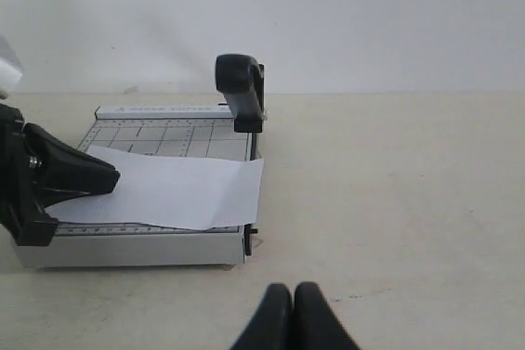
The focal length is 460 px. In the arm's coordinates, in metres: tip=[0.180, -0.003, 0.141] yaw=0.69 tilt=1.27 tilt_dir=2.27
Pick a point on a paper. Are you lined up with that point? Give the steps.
Paper: at (187, 193)
Where the gripper would land if lowered vertically: below the picture
Gap right in the picture ≈ -0.092 m
Gap up in the picture ≈ 0.243 m
Picture right, in the arm's axes = (cos(yaw), sin(yaw)) = (cos(0.69), sin(0.69)) = (0.771, 0.637)
Picture up, in the arm's axes = (-sin(yaw), cos(yaw)) = (-0.637, 0.771)
Move = gap right × picture right + gap up × picture up = -0.092 × (0.771, 0.637) + 0.243 × (-0.637, 0.771) = (-0.226, 0.129) m
Target = tip + move = (0.180, -0.003) + (-0.226, 0.129) = (-0.046, 0.126) m
Length of the move = √((-0.226)² + 0.129²) = 0.260 m
Lined up (within 0.02 m)? 0.260 ≥ 0.02, so no
